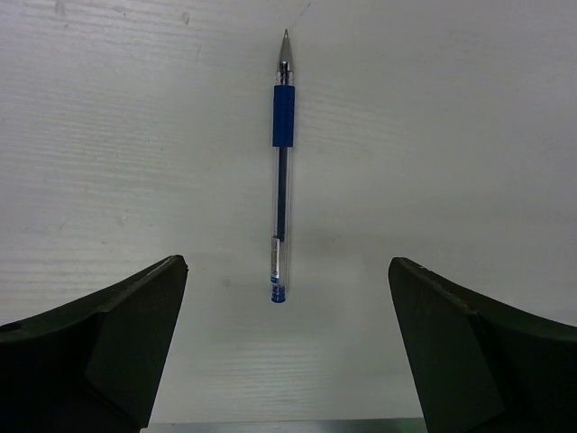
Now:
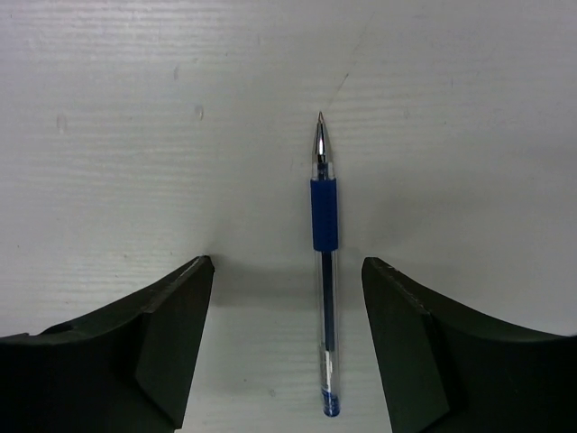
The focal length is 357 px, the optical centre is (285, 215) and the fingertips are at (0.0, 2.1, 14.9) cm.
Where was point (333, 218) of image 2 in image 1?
[290, 119]
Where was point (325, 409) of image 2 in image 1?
[273, 295]
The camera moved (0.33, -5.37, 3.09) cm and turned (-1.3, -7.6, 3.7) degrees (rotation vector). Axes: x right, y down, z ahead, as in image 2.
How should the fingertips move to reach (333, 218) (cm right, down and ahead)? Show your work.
In image 1: (290, 119)
Lens distortion: small
Corrected for the turn = (290, 119) rotated by (1.3, 7.6, -3.7) degrees = (331, 108)
Shift in y = 108 - 218 = -110 px
Pixels from centre = 108 - 215 = -107 px
Depth = (focal length · move down - pixels from centre · move ahead) / shift = (357 · (-5.37) - (-107) · 3.09) / (-110) = (-1917.09 - (-330.63)) / (-110) = -1586.46 / (-110) = 14.4 cm
Right of the camera = (x - centre x) · depth / focal length = (333 - 285) · 14.4 / 357 = 1.9 cm
Down from the camera = (y - centre y) · depth / focal length = (218 - 215) · 14.4 / 357 = 0.1 cm
From the fingertips = (right, down, depth) - fingertips = (1.9, 0.1, 14.4) - (0.0, 2.1, 14.9) = (1.9, -2.0, -0.5) cm
Between the fingers? maybe
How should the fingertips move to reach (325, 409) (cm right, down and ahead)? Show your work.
In image 1: (273, 295)
Lens distortion: small
Corrected for the turn = (273, 295) rotated by (1.3, 7.6, -3.7) degrees = (325, 286)
Shift in y = 286 - 409 = -123 px
Pixels from centre = 286 - 215 = 71 px
Depth = (focal length · move down - pixels from centre · move ahead) / shift = (357 · (-5.37) - 71 · 3.09) / (-123) = (-1917.09 - 219.39) / (-123) = -2136.48 / (-123) = 17.4 cm
Right of the camera ≈ 2.0 cm
Down from the camera ≈ 9.6 cm
From the fingertips = (right, down, depth) - fingertips = (2.0, 9.6, 17.4) - (0.0, 2.1, 14.9) = (2.0, 7.5, 2.5) cm
Between the fingers? no
